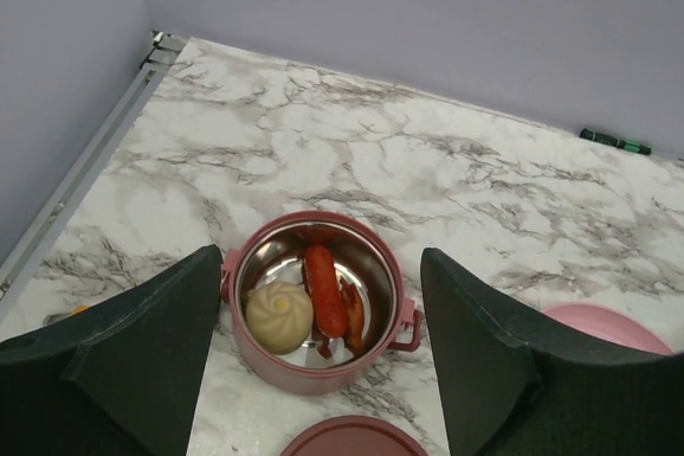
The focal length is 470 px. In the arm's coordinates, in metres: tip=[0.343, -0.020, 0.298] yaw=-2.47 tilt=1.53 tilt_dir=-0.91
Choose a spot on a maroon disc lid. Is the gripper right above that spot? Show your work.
Maroon disc lid: at (352, 445)
Where the gripper would land: (272, 434)
Offset right in the picture ≈ 0.063 m
Offset up in the picture ≈ -0.007 m
Picture right, in the arm's axes = (cos(yaw), sin(yaw)) = (cos(-2.47), sin(-2.47)) = (-0.783, -0.622)
Picture up, in the arm's axes = (-sin(yaw), cos(yaw)) = (0.622, -0.783)
Move = offset right × picture right + offset up × picture up = 0.063 × (-0.783, -0.622) + (-0.007) × (0.622, -0.783) = (-0.054, -0.034) m
New position = tip + move = (0.343, -0.020) + (-0.054, -0.034) = (0.289, -0.054) m
Length of the move = √((-0.054)² + (-0.034)²) = 0.064 m
Lined up (within 0.02 m)? 0.064 ≥ 0.02, so no
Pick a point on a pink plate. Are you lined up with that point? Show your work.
Pink plate: at (599, 321)
Where the gripper would land: (272, 434)
Offset right in the picture ≈ 0.317 m
Offset up in the picture ≈ 0.110 m
Picture right, in the arm's axes = (cos(yaw), sin(yaw)) = (cos(-2.47), sin(-2.47)) = (-0.783, -0.622)
Picture up, in the arm's axes = (-sin(yaw), cos(yaw)) = (0.622, -0.783)
Move = offset right × picture right + offset up × picture up = 0.317 × (-0.783, -0.622) + 0.110 × (0.622, -0.783) = (-0.180, -0.283) m
New position = tip + move = (0.343, -0.020) + (-0.180, -0.283) = (0.163, -0.303) m
Length of the move = √((-0.180)² + (-0.283)²) = 0.335 m
Lined up (within 0.02 m)? 0.335 ≥ 0.02, so no
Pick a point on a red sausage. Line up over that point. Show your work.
Red sausage: at (330, 313)
Where the gripper would land: (272, 434)
Offset right in the picture ≈ 0.040 m
Offset up in the picture ≈ 0.090 m
Picture right, in the arm's axes = (cos(yaw), sin(yaw)) = (cos(-2.47), sin(-2.47)) = (-0.783, -0.622)
Picture up, in the arm's axes = (-sin(yaw), cos(yaw)) = (0.622, -0.783)
Move = offset right × picture right + offset up × picture up = 0.040 × (-0.783, -0.622) + 0.090 × (0.622, -0.783) = (0.025, -0.095) m
New position = tip + move = (0.343, -0.020) + (0.025, -0.095) = (0.368, -0.115) m
Length of the move = √(0.025² + (-0.095)²) = 0.098 m
Already lined up (within 0.02 m)? 0.098 ≥ 0.02, so no
